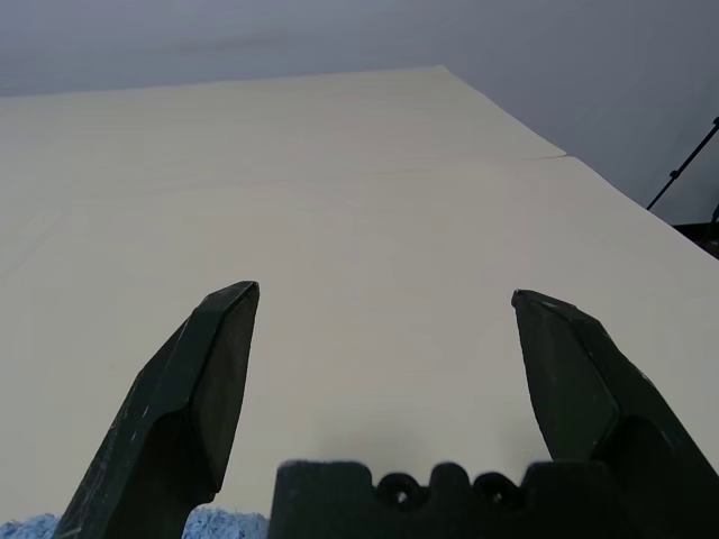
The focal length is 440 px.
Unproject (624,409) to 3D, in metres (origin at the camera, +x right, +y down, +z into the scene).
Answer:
(0.045, 0.023, 0.073)

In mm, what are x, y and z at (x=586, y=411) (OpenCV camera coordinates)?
(44, 27, 83)

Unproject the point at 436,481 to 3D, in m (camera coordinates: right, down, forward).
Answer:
(0.011, 0.029, 0.060)

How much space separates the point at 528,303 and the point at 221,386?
0.075 meters

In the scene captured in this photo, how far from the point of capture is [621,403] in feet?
0.244

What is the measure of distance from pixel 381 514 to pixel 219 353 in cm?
4.6

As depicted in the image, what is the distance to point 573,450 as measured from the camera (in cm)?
8.7

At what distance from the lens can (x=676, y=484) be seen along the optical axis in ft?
0.216

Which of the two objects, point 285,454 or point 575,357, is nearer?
point 575,357

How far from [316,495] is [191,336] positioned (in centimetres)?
4.2

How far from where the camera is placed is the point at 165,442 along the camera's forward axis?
0.232 feet

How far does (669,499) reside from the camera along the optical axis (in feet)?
0.219

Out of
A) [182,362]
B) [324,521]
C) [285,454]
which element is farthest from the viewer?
[285,454]

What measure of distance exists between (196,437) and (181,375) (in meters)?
0.011

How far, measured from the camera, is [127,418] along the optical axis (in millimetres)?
69

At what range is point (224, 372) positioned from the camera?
0.293 feet

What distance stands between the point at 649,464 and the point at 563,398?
0.022 metres

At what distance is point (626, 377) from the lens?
0.080 metres

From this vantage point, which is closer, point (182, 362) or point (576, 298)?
point (182, 362)

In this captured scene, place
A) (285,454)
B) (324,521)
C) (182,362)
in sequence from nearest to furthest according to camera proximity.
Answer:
(324,521)
(182,362)
(285,454)

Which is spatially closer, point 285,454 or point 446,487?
point 446,487

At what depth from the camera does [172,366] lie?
0.079 metres
